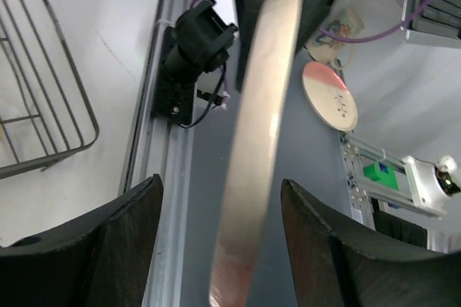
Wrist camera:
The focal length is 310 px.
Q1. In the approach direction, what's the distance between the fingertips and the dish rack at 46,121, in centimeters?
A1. 19.4 cm in the pointing direction.

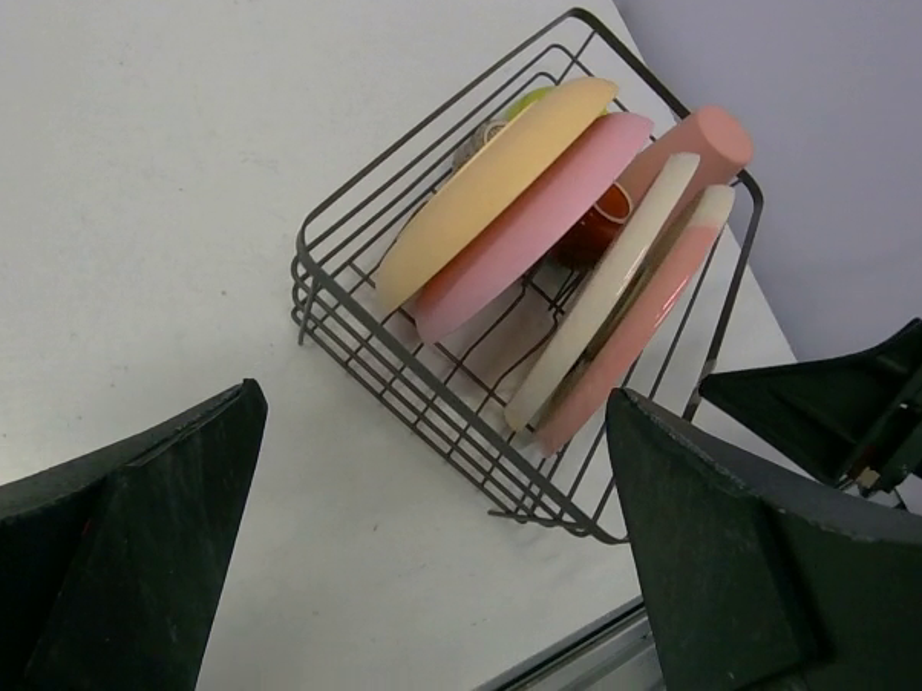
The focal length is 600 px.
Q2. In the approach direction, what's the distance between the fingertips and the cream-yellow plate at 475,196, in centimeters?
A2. 15.3 cm in the pointing direction.

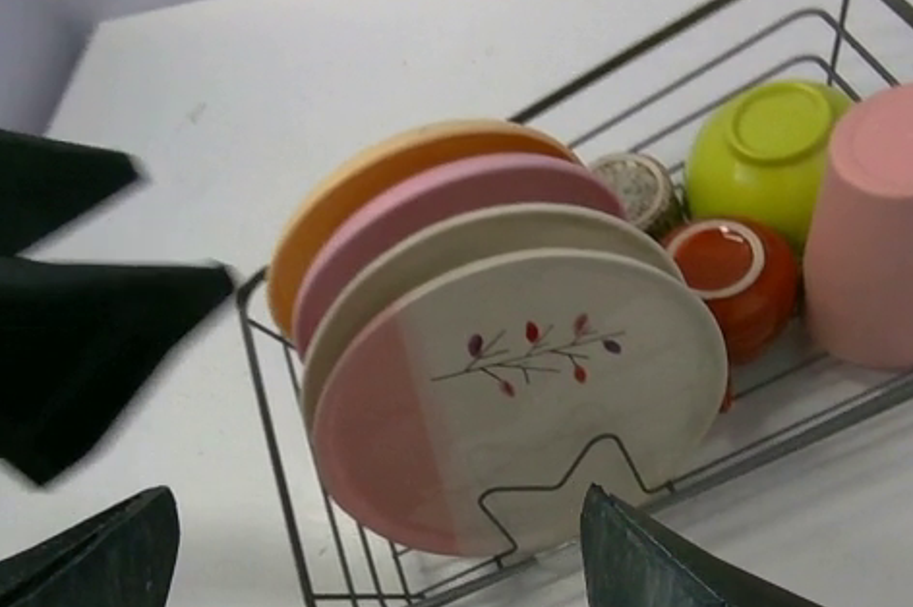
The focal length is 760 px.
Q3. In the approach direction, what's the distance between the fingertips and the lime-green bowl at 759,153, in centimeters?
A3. 29.7 cm in the pointing direction.

